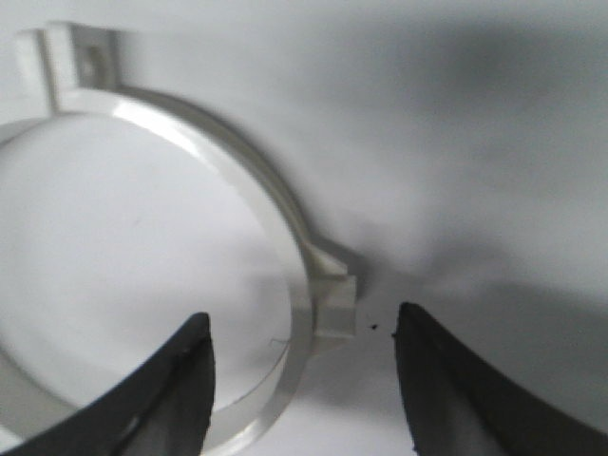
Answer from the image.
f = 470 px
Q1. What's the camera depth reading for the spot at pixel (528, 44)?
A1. 4.7 in

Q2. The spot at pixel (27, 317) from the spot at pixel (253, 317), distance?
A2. 3.0 in

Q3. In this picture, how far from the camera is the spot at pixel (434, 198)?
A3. 5.2 in

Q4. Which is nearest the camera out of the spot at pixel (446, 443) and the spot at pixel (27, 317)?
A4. The spot at pixel (446, 443)

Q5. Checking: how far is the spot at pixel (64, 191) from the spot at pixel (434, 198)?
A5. 4.3 in

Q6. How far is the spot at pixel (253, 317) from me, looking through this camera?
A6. 5.9 in

